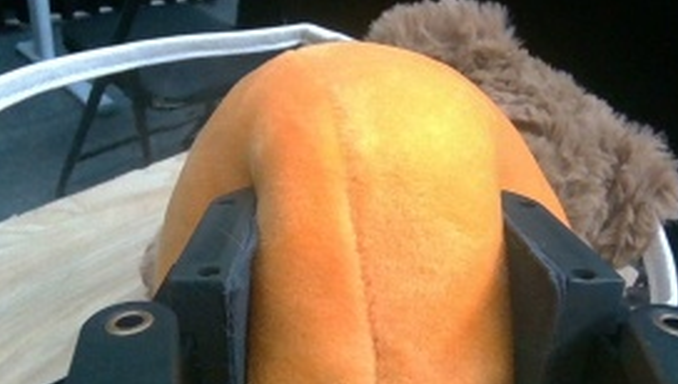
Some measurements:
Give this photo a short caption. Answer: Orange plush between gripper jaws
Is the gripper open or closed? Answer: The gripper's jaws are apart, with a soft orange object between them.
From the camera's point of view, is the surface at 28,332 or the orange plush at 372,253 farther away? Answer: the surface at 28,332
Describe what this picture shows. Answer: A soft orange plush object sits between two black gripper jaws, with fluffy brown material and a white rim behind it.
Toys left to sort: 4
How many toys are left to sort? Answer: There are 4 toys left to sort.
